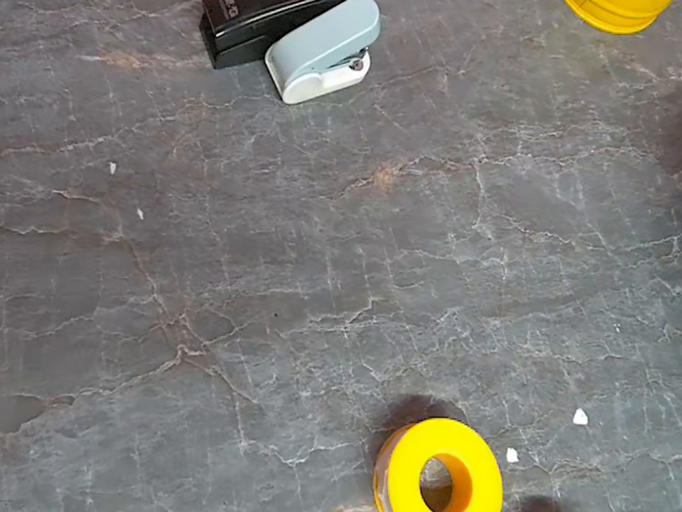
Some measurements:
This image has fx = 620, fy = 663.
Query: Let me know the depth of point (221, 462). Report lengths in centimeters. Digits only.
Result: 30.1
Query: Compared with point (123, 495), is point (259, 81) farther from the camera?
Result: Yep.
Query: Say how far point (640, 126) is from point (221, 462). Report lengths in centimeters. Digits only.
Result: 34.4
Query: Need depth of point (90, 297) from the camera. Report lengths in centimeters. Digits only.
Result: 30.7
